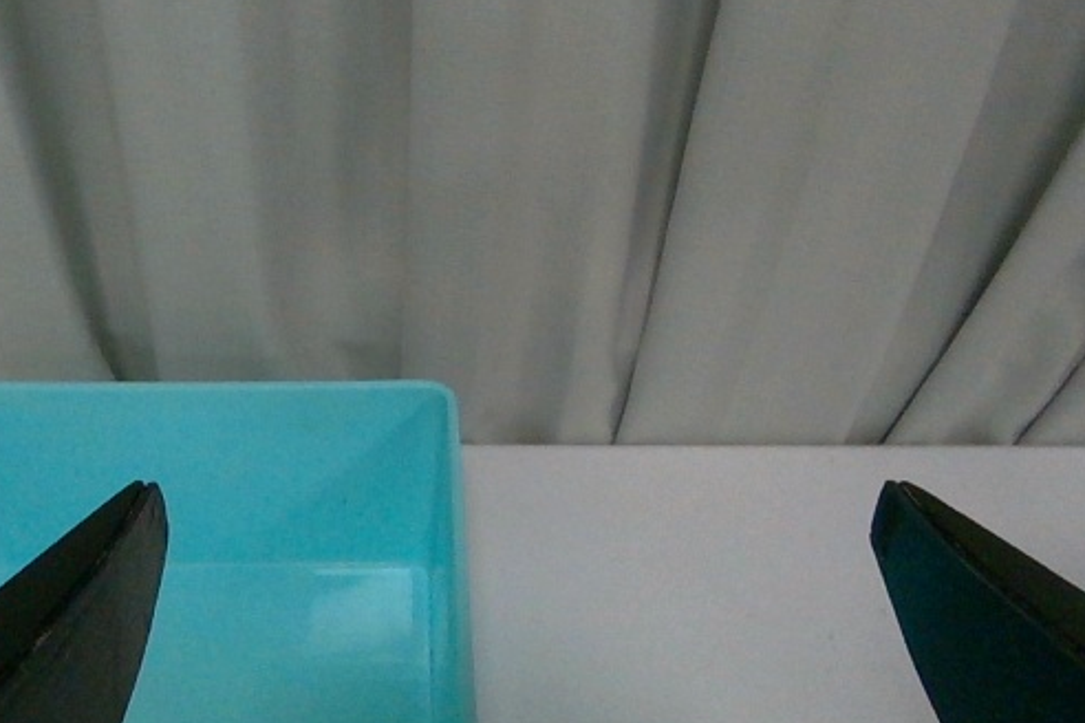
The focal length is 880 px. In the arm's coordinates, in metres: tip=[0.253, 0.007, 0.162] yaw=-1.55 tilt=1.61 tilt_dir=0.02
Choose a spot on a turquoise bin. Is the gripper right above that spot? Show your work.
Turquoise bin: pixel (303, 688)
Where the gripper would land: below the picture
Offset right in the picture ≈ -0.055 m
Offset up in the picture ≈ 0.172 m
Picture right, in the arm's axes = (cos(yaw), sin(yaw)) = (cos(-1.55), sin(-1.55)) = (0.021, -1.000)
Picture up, in the arm's axes = (-sin(yaw), cos(yaw)) = (1.000, 0.021)
Move = offset right × picture right + offset up × picture up = -0.055 × (0.021, -1.000) + 0.172 × (1.000, 0.021) = (0.171, 0.059) m
Target = tip + move = (0.253, 0.007) + (0.171, 0.059) = (0.424, 0.066) m
Length of the move = √(0.171² + 0.059²) = 0.181 m
Lined up (within 0.02 m)? 0.181 ≥ 0.02, so no
